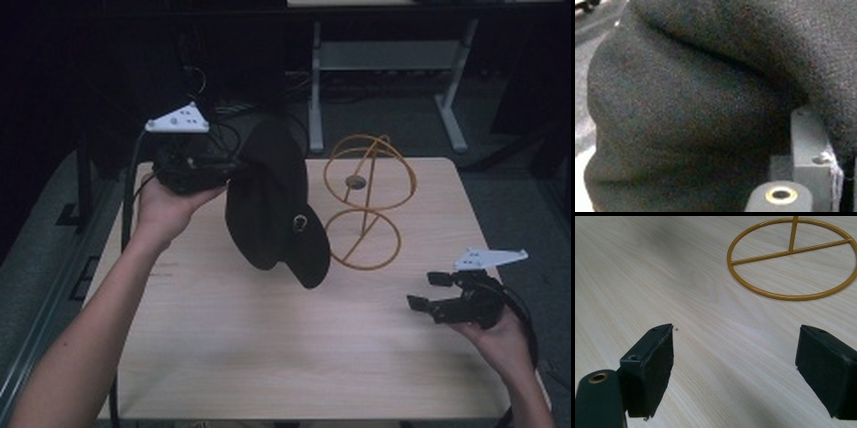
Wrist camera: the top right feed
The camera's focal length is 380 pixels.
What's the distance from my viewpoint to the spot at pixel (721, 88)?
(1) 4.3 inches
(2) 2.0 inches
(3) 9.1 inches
1

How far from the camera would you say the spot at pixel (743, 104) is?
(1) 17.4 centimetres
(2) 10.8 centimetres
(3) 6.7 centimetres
2

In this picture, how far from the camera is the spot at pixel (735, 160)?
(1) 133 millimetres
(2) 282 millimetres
1

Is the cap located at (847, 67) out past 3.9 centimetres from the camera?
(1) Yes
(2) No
1

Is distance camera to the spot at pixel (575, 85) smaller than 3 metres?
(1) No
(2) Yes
2

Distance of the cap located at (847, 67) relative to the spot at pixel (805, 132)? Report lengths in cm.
1.9 centimetres

